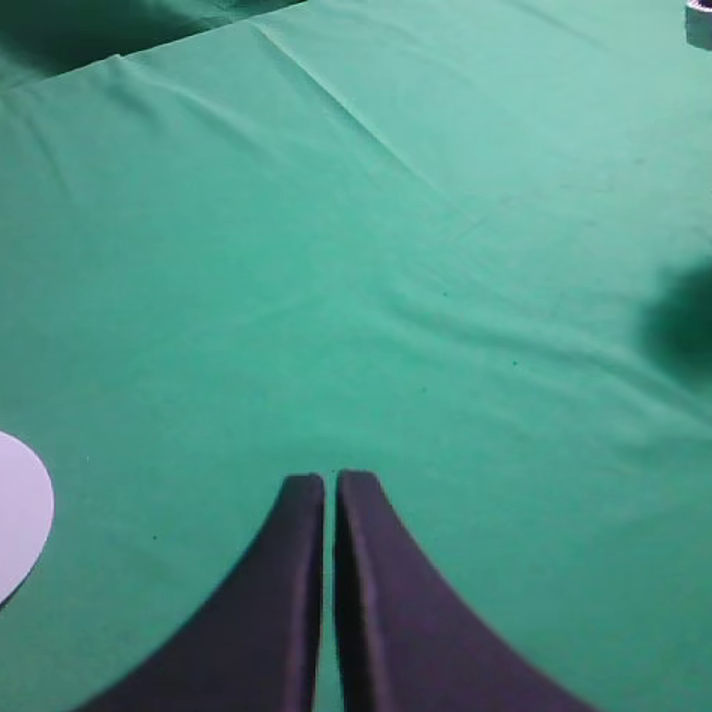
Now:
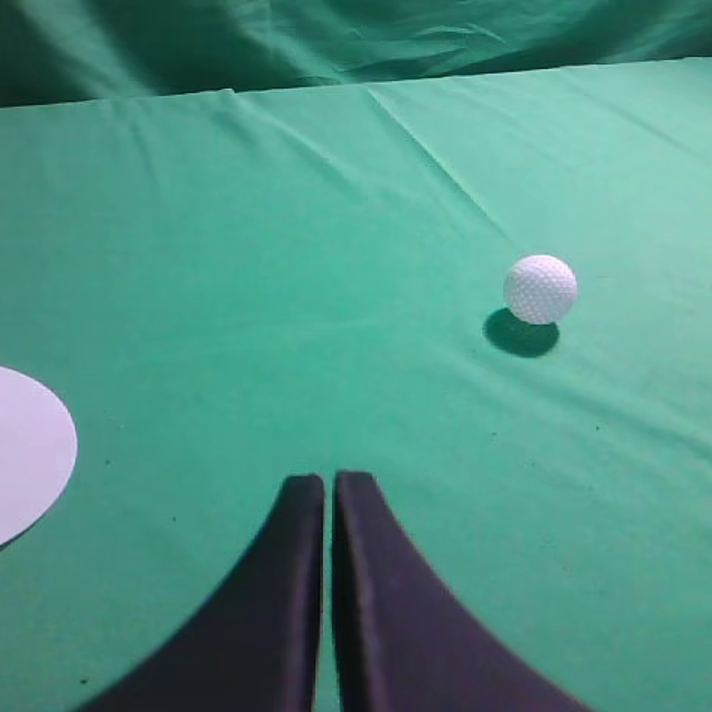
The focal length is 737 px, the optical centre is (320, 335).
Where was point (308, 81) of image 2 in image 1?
[194, 27]
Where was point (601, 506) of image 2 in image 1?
[524, 441]
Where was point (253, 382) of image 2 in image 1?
[200, 385]
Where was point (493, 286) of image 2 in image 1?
[408, 233]
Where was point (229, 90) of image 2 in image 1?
[116, 56]
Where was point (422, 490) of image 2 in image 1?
[368, 460]
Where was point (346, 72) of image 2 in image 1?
[231, 7]
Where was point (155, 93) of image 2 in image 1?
[42, 75]
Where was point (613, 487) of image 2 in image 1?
[533, 419]
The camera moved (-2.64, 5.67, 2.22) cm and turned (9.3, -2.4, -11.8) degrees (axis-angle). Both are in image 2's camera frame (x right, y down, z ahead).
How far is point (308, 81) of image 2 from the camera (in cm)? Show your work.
In image 1: (194, 27)
Lens distortion: small
Without the rotation = (194, 27) rotated by (-9.3, 2.4, 11.8) degrees = (281, 145)
Shift in y = 145 − 81 = 64 px
Pixels from centre = 145 − 335 = -190 px
Depth = (focal length × move down − pixels from centre × move ahead) ÷ shift = (737 × 5.67 − (-190) × 2.22) ÷ 64 = (4178.79 − (-421.8)) ÷ 64 = 4600.59 ÷ 64 = 71.9 cm
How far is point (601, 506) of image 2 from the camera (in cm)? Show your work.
In image 1: (524, 441)
Lens distortion: small
Without the rotation = (524, 441) rotated by (-9.3, 2.4, 11.8) degrees = (527, 614)
Shift in y = 614 − 506 = 108 px
Pixels from centre = 614 − 335 = 279 px
Depth = (focal length × move down − pixels from centre × move ahead) ÷ shift = (737 × 5.67 − 279 × 2.22) ÷ 108 = (4178.79 − 619.38) ÷ 108 = 3559.41 ÷ 108 = 33.0 cm
